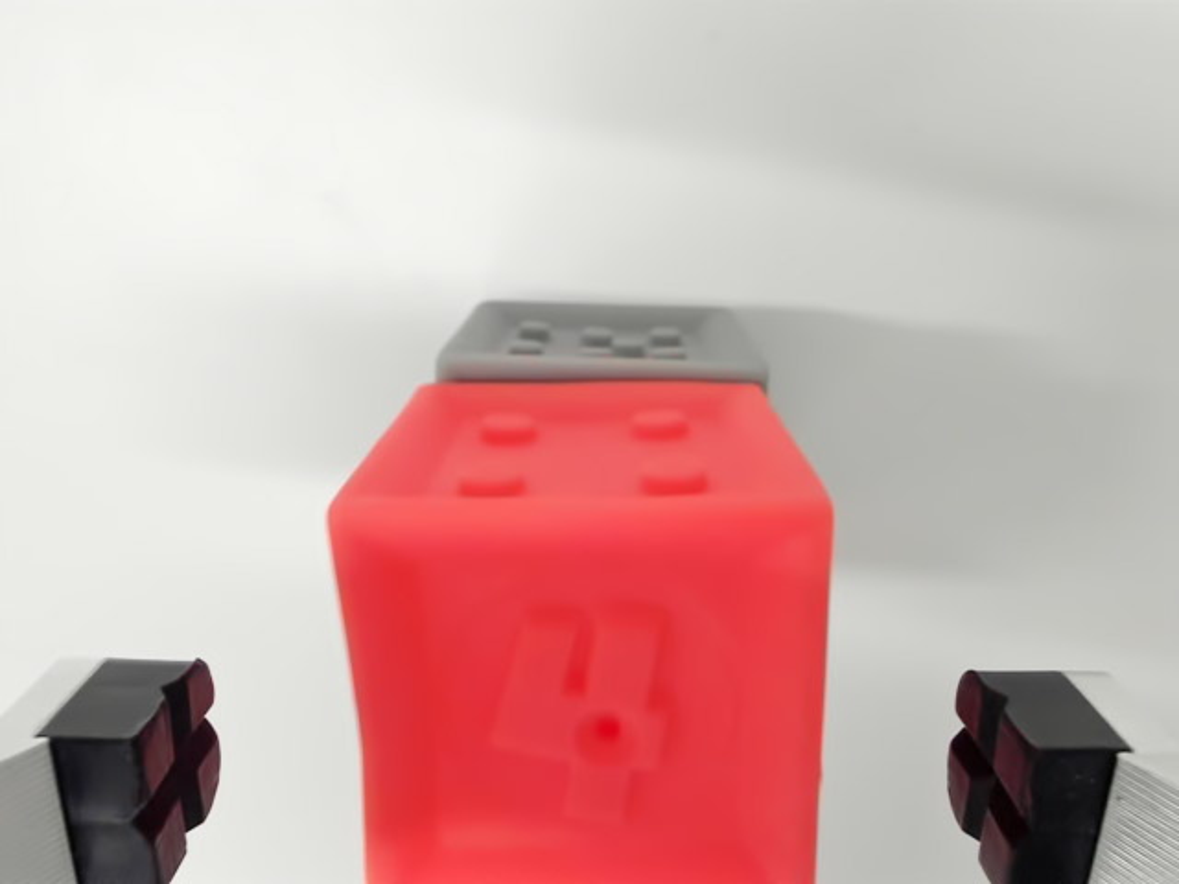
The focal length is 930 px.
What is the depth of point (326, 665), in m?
0.226
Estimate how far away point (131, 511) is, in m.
0.216
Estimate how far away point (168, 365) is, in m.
0.206
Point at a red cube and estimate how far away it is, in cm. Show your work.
Pixel: (583, 569)
Opposite edges: (349, 632), (826, 632)
Apparent size = 826 - 349 = 477 px
True size ≈ 5.3 cm
Distance = focal length · true size / apparent size = 930 · 5.3 / 477 = 10.3 cm
